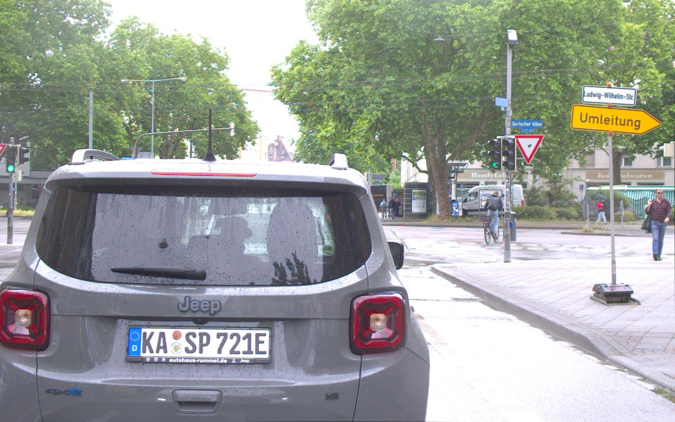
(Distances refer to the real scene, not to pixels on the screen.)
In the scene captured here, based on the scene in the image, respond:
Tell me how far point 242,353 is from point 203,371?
0.17 metres

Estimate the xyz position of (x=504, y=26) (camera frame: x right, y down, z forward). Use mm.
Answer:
(9746, -10302, 69269)

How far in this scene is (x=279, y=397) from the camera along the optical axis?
14.1ft

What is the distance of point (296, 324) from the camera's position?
14.3ft

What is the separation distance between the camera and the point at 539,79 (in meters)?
69.5

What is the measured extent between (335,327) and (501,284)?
16753 millimetres

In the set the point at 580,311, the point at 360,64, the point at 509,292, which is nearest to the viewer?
the point at 580,311

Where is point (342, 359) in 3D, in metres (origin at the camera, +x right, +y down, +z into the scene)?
(0.03, 0.55, 4.36)

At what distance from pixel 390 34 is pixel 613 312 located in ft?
184

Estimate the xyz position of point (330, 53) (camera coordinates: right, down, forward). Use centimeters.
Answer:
(-27, -964, 7628)

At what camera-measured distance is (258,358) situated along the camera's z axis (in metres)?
4.33

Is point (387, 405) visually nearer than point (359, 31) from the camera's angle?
Yes

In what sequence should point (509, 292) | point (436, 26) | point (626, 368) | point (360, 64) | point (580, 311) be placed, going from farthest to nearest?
1. point (360, 64)
2. point (436, 26)
3. point (509, 292)
4. point (580, 311)
5. point (626, 368)

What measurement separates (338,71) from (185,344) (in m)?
69.7

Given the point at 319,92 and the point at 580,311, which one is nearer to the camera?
the point at 580,311

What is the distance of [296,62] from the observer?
7742 cm

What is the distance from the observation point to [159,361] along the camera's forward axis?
14.3 ft

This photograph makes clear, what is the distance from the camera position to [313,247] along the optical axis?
4.47 metres

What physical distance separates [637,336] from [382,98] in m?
58.6

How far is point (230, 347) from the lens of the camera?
4365 millimetres

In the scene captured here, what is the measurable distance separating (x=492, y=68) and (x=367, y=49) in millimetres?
7658

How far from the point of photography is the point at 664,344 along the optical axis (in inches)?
484

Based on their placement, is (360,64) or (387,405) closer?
(387,405)
